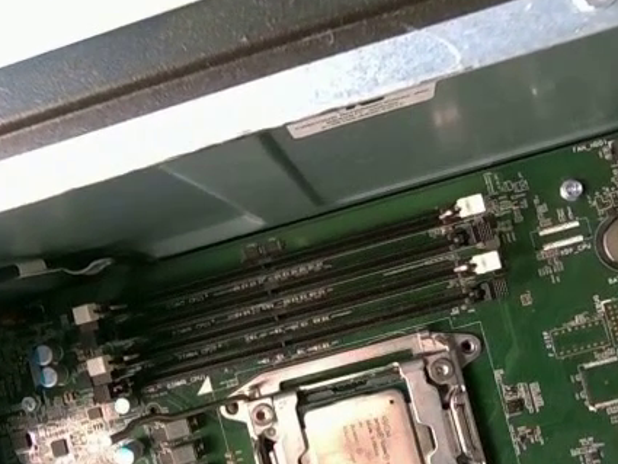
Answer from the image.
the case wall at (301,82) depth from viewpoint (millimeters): 76
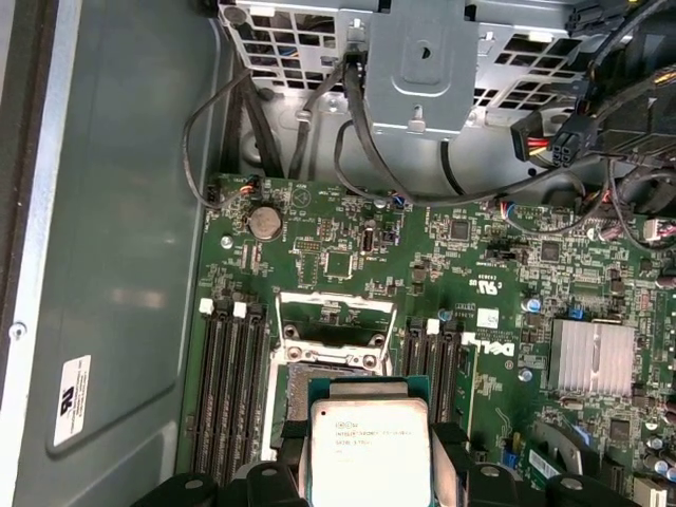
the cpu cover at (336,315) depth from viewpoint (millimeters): 262
